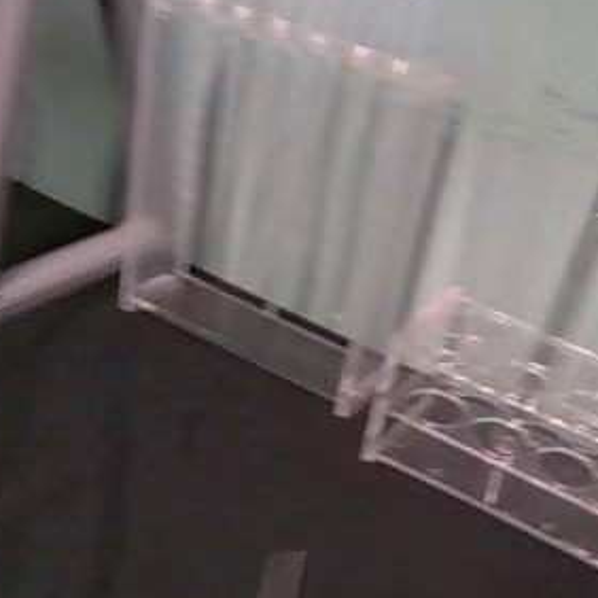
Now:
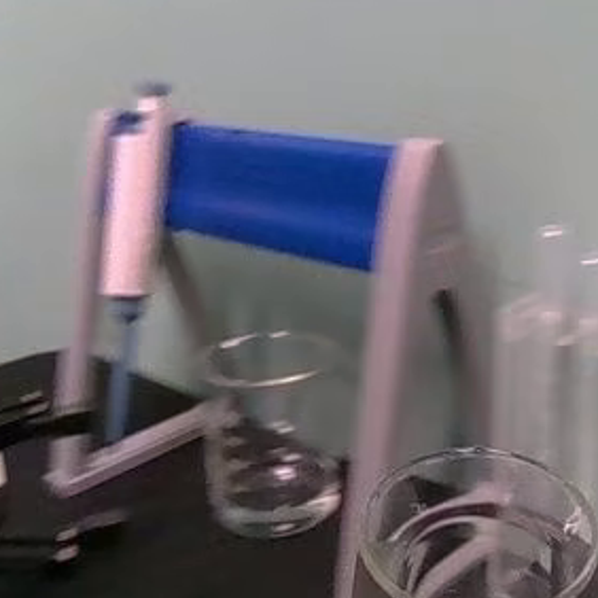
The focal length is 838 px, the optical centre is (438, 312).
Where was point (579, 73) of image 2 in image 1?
out of view
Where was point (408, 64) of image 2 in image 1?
out of view
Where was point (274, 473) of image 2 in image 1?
out of view
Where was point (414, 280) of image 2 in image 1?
out of view
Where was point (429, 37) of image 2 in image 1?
out of view
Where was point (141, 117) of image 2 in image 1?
out of view
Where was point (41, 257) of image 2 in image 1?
out of view
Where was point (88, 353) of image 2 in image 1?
out of view
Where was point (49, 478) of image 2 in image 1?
out of view
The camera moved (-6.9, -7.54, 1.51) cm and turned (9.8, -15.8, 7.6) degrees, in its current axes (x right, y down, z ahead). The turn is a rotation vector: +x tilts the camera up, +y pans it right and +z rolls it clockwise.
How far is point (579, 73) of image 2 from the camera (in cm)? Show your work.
Match in image 1: out of view, so can't triangulate
Depth by eye ≈ 45.2 cm
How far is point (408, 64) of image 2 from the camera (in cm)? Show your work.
Match in image 1: out of view, so can't triangulate
Depth by eye ≈ 52.1 cm
